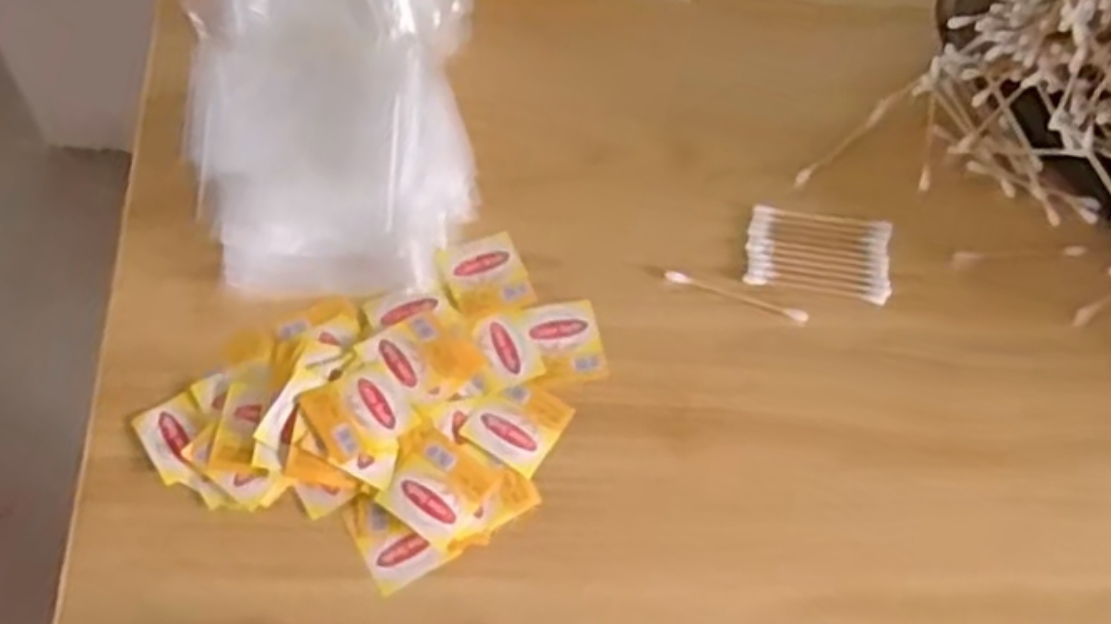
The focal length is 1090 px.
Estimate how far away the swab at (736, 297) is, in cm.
54.1
